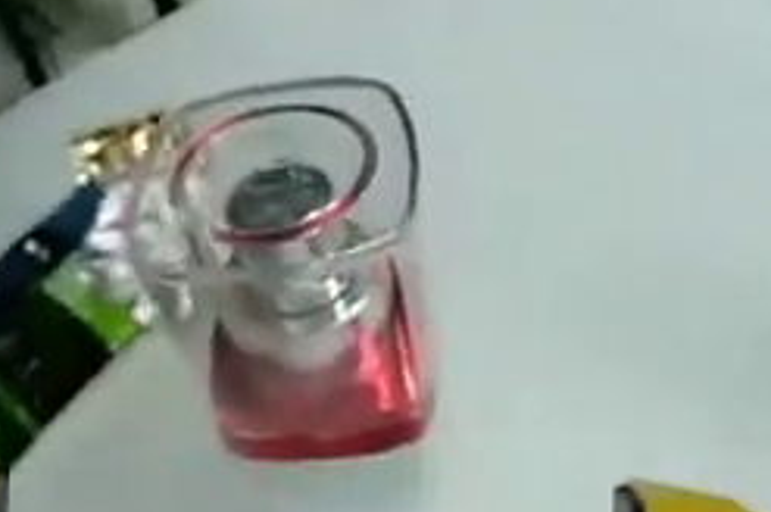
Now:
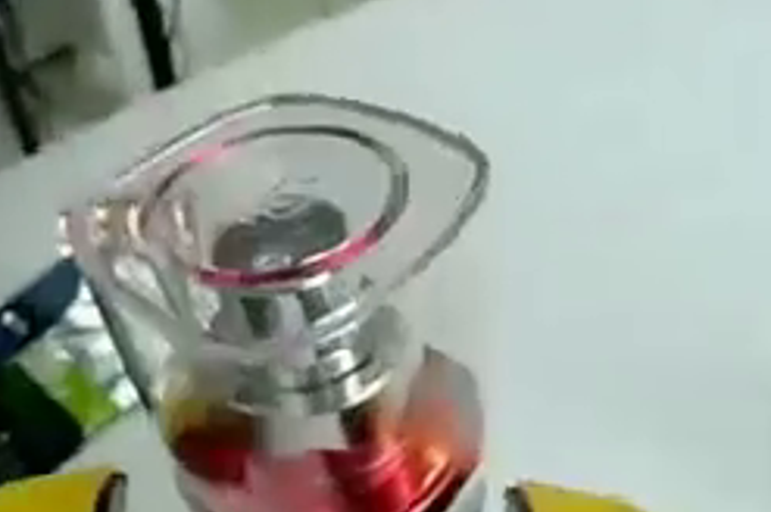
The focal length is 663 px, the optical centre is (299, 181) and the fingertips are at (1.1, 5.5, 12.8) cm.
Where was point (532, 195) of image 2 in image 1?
[511, 119]
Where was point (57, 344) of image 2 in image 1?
[80, 268]
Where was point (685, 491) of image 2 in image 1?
[651, 404]
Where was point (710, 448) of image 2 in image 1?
[677, 362]
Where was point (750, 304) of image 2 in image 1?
[720, 227]
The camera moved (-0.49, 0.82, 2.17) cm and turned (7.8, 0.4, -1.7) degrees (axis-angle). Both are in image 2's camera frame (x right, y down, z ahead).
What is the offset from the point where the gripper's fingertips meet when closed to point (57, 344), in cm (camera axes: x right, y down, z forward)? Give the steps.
In image 1: (80, 268)
Lens distortion: too large to triangulate
Estimated depth ≈ 28.4 cm
Right of the camera ≈ -11.1 cm
Down from the camera ≈ 7.5 cm
Offset = (right, down, depth) − fingertips = (-11.1, 7.5, 28.4) − (1.1, 5.5, 12.8) = (-12.2, 2.0, 15.6) cm
If I closed now, would that point be between the fingertips? no
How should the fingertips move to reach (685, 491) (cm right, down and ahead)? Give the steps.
In image 1: (651, 404)
Lens distortion: too large to triangulate
Estimated depth ≈ 17.6 cm
Right of the camera ≈ 12.9 cm
Down from the camera ≈ 10.3 cm
Offset = (right, down, depth) − fingertips = (12.9, 10.3, 17.6) − (1.1, 5.5, 12.8) = (11.8, 4.8, 4.8) cm
If I closed now, would that point be between the fingertips? no
